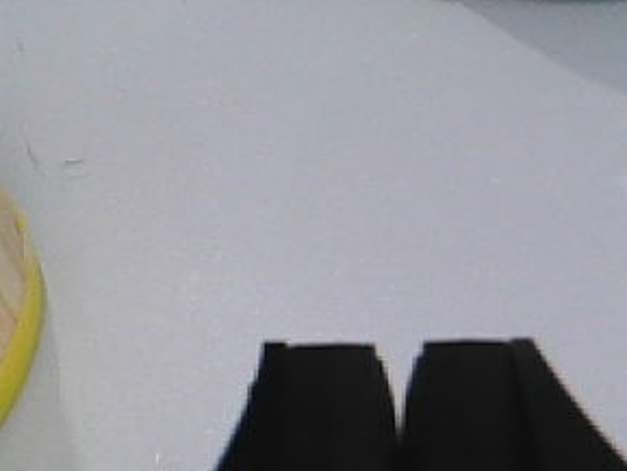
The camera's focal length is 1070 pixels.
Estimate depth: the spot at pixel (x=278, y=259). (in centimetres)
Approximately 43.3 centimetres.
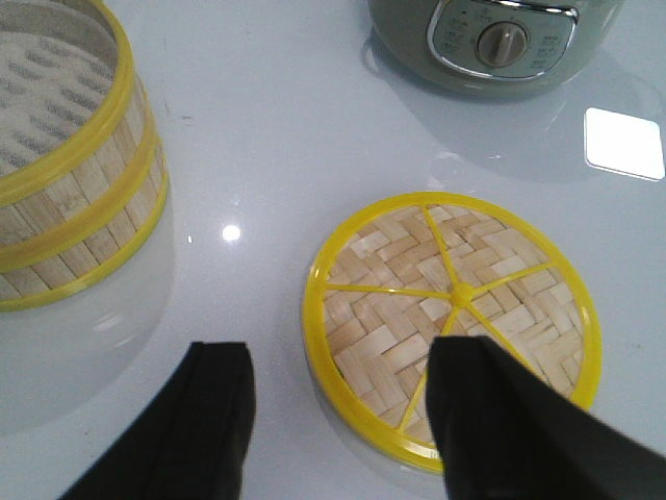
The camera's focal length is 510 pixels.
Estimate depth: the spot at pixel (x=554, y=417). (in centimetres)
Approximately 7.9 centimetres.
